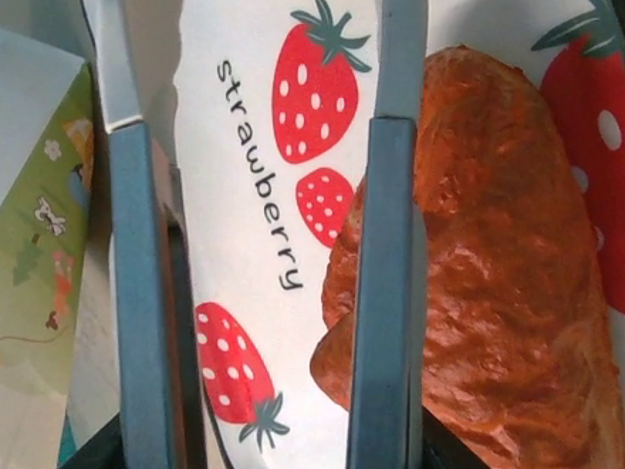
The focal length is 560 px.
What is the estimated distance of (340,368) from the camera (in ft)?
0.519

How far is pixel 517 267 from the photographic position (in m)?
0.126

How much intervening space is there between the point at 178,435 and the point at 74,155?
1.081 feet

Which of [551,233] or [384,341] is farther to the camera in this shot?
[551,233]

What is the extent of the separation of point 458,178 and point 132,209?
0.078 metres

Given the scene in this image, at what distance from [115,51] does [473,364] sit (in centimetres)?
9.8

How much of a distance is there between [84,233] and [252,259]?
0.559ft

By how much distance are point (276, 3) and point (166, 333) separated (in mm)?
169

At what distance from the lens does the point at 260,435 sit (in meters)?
0.306

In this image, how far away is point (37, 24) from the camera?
0.459m

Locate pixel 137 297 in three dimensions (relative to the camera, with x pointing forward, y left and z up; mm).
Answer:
(81, 26, -9)

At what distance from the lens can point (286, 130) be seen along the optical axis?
0.228 meters

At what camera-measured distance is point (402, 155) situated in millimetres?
82

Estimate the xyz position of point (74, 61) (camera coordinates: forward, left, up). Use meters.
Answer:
(0.374, 0.165, 0.120)

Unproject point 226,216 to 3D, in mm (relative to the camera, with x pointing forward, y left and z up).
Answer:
(280, 44, 9)

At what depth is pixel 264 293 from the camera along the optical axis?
26.9 cm

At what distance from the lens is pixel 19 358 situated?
30.0cm

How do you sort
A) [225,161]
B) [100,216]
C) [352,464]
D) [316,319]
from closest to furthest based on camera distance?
[352,464] < [316,319] < [225,161] < [100,216]

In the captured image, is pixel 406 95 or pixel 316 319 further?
pixel 316 319

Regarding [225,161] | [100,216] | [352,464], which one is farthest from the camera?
[100,216]

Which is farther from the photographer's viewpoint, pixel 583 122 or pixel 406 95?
pixel 583 122

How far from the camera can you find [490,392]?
127 millimetres

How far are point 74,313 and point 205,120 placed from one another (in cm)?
17.5
